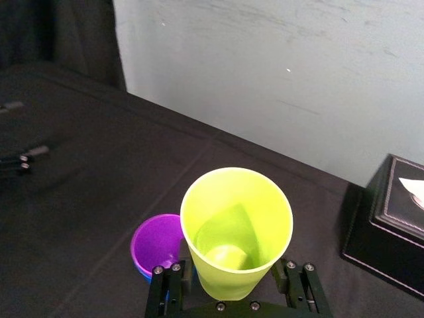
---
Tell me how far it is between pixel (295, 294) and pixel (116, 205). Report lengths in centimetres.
Around 31 cm.
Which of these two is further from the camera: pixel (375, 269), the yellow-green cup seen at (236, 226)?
Pixel (375, 269).
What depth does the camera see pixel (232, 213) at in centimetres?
Around 18 cm.
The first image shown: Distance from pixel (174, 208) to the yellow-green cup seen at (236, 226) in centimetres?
Around 22 cm.
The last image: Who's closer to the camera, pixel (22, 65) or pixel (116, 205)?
Pixel (116, 205).
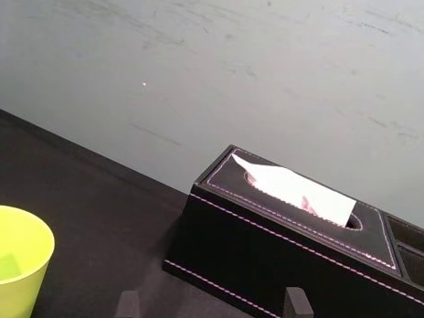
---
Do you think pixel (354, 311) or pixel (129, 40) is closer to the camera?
Pixel (354, 311).
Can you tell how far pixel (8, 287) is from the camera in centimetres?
Around 16 cm.
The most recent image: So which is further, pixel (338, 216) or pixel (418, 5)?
Pixel (418, 5).
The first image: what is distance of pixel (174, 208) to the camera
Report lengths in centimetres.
Around 39 cm.
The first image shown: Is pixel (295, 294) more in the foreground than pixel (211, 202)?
Yes.
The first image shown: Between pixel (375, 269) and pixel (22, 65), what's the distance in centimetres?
Around 90 cm.
